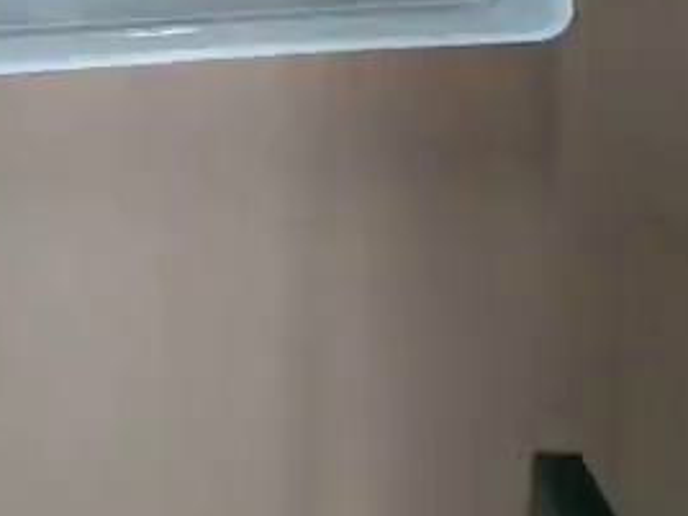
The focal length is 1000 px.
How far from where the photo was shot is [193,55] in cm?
42.9

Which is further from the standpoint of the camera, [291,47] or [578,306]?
[578,306]

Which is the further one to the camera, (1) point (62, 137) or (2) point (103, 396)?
(2) point (103, 396)

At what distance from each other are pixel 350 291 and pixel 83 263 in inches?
6.02

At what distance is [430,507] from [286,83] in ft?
0.88

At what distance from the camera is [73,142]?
545mm

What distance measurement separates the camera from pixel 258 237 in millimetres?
567

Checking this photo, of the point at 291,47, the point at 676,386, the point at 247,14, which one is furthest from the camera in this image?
the point at 676,386

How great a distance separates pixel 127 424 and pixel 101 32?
22.8cm

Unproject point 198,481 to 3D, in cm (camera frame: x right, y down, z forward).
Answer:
(-8.6, 13.0, 60.3)

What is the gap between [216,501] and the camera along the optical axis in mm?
608

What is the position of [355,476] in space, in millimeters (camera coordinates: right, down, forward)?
(6, 128, 611)

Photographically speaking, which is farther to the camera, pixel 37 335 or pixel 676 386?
pixel 676 386

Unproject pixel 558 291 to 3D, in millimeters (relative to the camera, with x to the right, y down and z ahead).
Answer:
(124, 18, 592)

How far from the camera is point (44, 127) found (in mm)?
541

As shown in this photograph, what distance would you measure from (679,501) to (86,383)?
0.36 meters

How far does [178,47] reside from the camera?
437 millimetres

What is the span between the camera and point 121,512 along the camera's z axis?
604 mm

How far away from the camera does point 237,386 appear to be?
590mm

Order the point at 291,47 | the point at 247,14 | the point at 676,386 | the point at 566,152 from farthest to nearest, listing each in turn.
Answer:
1. the point at 676,386
2. the point at 566,152
3. the point at 247,14
4. the point at 291,47

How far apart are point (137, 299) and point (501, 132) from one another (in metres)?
0.23

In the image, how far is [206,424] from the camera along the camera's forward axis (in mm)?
594

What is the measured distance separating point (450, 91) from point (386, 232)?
0.289ft
